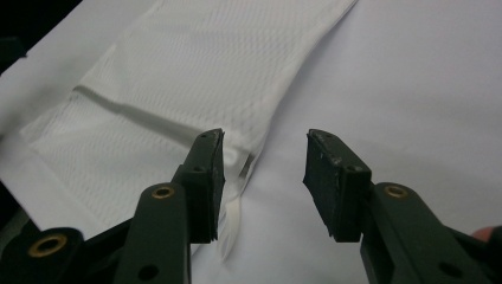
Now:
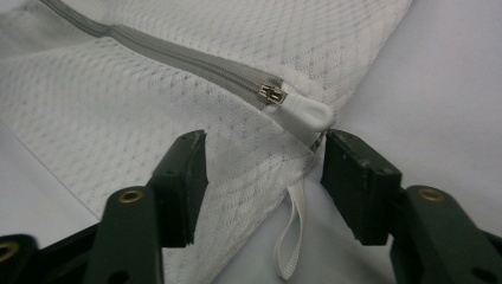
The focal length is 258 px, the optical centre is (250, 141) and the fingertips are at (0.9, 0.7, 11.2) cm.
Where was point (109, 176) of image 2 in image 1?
[125, 210]
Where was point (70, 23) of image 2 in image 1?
[98, 105]
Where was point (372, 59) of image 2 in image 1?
[281, 97]
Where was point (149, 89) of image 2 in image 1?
[146, 152]
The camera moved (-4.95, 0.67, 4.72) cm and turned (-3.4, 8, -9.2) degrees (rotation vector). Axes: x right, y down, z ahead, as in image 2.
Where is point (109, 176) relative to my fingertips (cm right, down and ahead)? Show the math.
Same point in image 1: (125, 210)
Lens distortion: small
Without the rotation = (125, 210) rotated by (3.4, -8, 9.2) degrees = (70, 174)
Shift in x = 70 - 109 = -39 px
Pixels from centre = 70 - 250 = -180 px
Depth = (focal length * move right - pixels from centre * move ahead) / shift = (258 * (-4.95) - (-180) * 4.72) / (-39) = (-1277.1 - (-849.6)) / (-39) = -427.5 / (-39) = 11.0 cm
Right of the camera = (x - centre x) * depth / focal length = (109 - 250) * 11.0 / 258 = -6.0 cm
Down from the camera = (y - centre y) * depth / focal length = (176 - 141) * 11.0 / 258 = 1.5 cm
From the fingertips = (right, down, depth) - fingertips = (-6.0, 1.5, 11.0) - (0.9, 0.7, 11.2) = (-6.9, 0.8, -0.2) cm
Between the fingers? no
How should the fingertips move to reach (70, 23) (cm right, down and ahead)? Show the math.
Same point in image 1: (98, 105)
Lens distortion: small
Without the rotation = (98, 105) rotated by (3.4, -8, 9.2) degrees = (53, 55)
Shift in y = 55 - 23 = 32 px
Pixels from centre = 55 - 141 = -86 px
Depth = (focal length * move down - pixels from centre * move ahead) / shift = (258 * 0.67 - (-86) * 4.72) / 32 = (172.86 - (-405.92)) / 32 = 578.78 / 32 = 18.1 cm
Right of the camera ≈ -12.8 cm
Down from the camera ≈ -8.4 cm
From the fingertips = (right, down, depth) - fingertips = (-12.8, -8.4, 18.1) - (0.9, 0.7, 11.2) = (-13.7, -9.1, 6.9) cm
Between the fingers? no
